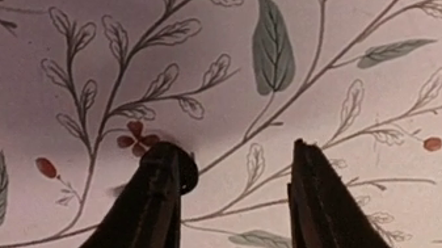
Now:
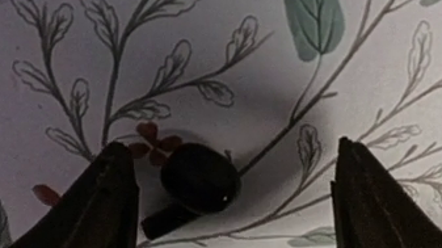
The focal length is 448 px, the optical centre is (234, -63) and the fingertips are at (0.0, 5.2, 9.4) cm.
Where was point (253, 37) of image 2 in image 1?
[225, 70]
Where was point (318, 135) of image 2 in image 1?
[263, 153]
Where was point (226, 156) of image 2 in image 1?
[191, 156]
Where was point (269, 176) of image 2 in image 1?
[221, 179]
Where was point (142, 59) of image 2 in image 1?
[141, 73]
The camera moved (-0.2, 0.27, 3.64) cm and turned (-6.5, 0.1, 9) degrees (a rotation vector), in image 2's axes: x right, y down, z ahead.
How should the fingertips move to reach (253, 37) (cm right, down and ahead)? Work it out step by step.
In image 1: (225, 70)
Lens distortion: too large to triangulate
Depth by eye ≈ 10.0 cm
Right of the camera = (x - centre x) * depth / focal length = (253 - 234) * 10.0 / 448 = 0.4 cm
Down from the camera = (y - centre y) * depth / focal length = (37 - (-63)) * 10.0 / 448 = 2.2 cm
From the fingertips = (right, down, depth) - fingertips = (0.4, 2.2, 10.0) - (0.0, 5.2, 9.4) = (0.4, -3.0, 0.6) cm
Between the fingers? no
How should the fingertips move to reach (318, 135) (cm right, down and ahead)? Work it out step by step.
In image 1: (263, 153)
Lens distortion: too large to triangulate
Depth by eye ≈ 10.2 cm
Right of the camera ≈ 2.1 cm
Down from the camera ≈ 4.9 cm
From the fingertips = (right, down, depth) - fingertips = (2.1, 4.9, 10.2) - (0.0, 5.2, 9.4) = (2.1, -0.3, 0.8) cm
Between the fingers? maybe
